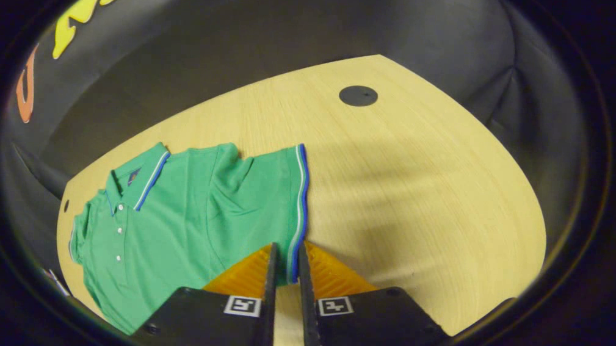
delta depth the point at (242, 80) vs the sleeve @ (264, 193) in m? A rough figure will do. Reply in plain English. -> My estimate is 0.12 metres.
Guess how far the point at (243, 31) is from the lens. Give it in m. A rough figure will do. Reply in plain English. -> 0.20 metres.
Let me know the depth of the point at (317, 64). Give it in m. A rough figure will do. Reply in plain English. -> Depth: 0.31 metres.
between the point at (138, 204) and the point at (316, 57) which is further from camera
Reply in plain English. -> The farther one is the point at (316, 57).
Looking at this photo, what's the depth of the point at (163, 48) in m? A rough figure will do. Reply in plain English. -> Roughly 0.17 metres.
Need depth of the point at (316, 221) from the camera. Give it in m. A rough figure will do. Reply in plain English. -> That's 0.16 metres.
